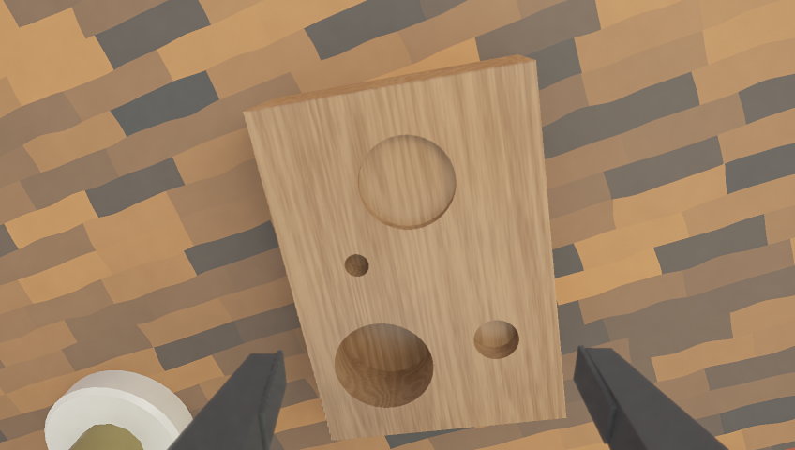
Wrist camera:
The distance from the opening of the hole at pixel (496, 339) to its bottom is 1 cm.
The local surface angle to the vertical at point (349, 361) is 0°.
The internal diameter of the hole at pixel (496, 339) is 2 cm.
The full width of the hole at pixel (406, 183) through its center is 4 cm.
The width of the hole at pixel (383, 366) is 5 cm.
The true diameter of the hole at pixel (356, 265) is 1 cm.
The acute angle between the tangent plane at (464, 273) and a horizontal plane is 0°.
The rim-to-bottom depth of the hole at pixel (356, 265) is 1 cm.
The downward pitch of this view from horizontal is 69°.
